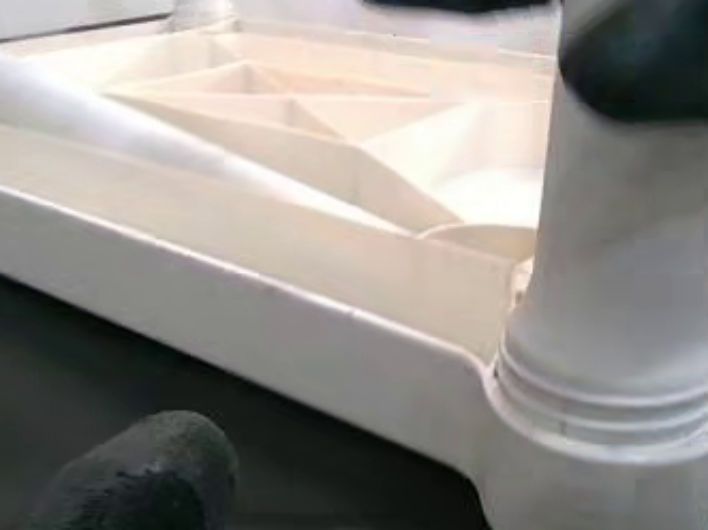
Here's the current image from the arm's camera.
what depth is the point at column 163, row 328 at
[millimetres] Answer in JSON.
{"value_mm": 269}
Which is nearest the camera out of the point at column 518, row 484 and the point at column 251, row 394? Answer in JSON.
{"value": "point at column 518, row 484"}
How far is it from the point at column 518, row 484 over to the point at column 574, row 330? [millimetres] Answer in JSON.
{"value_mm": 38}
